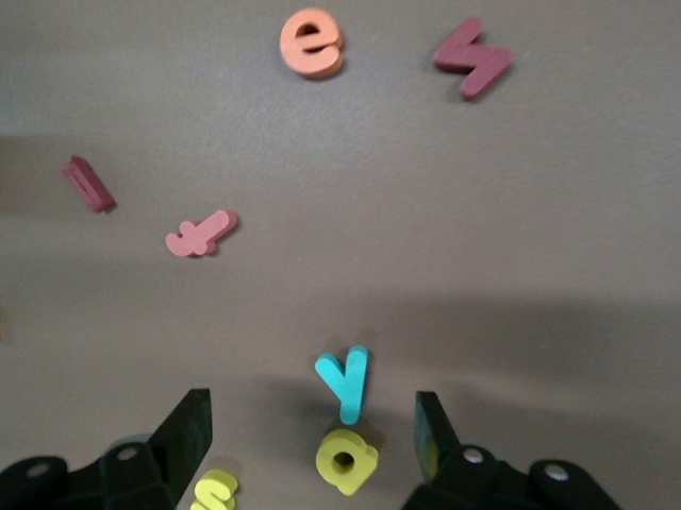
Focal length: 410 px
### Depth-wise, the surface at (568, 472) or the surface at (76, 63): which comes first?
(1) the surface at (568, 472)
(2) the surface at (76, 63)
1

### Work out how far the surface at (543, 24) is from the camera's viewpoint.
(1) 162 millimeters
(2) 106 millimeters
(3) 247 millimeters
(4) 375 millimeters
1

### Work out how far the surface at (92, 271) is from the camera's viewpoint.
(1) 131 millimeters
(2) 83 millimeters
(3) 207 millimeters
3

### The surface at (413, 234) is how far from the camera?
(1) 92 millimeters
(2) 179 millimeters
2

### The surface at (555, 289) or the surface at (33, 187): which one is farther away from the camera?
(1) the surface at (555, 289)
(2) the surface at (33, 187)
2

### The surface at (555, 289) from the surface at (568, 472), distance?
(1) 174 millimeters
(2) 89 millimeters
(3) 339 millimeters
2

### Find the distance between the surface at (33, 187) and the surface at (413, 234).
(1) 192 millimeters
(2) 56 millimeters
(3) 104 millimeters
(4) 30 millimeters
1

